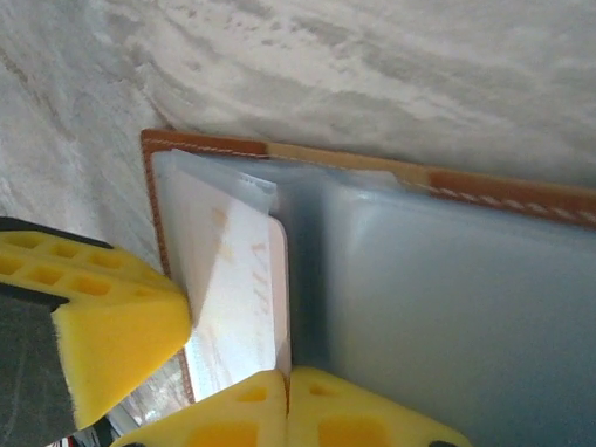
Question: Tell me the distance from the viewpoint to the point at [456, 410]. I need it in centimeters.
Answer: The depth is 7.2 centimeters.

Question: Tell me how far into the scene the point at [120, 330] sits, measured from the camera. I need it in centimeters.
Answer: 12.0 centimeters from the camera.

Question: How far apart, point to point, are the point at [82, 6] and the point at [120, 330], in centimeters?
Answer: It's about 10.9 centimeters.

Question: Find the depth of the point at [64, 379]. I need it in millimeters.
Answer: 113 millimeters from the camera.

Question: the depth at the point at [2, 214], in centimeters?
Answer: The camera is 37.2 centimeters from the point at [2, 214].

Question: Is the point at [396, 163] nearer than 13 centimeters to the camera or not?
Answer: yes

